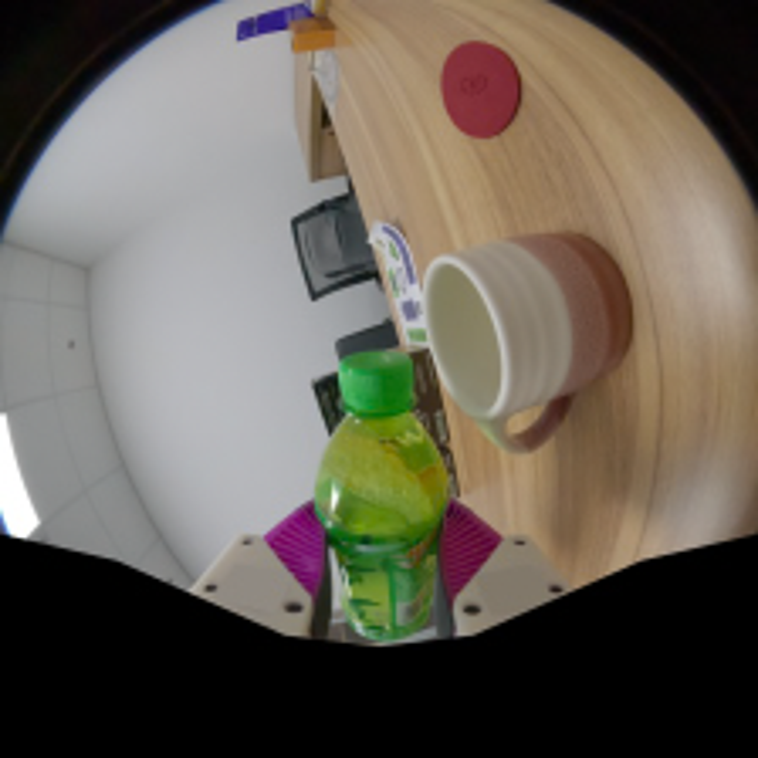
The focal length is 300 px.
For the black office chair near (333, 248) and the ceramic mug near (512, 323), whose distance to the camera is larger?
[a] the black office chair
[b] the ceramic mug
a
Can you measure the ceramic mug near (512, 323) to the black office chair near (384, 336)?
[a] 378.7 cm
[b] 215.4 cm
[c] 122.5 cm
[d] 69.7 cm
c
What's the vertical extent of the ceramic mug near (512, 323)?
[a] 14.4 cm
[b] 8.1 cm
b
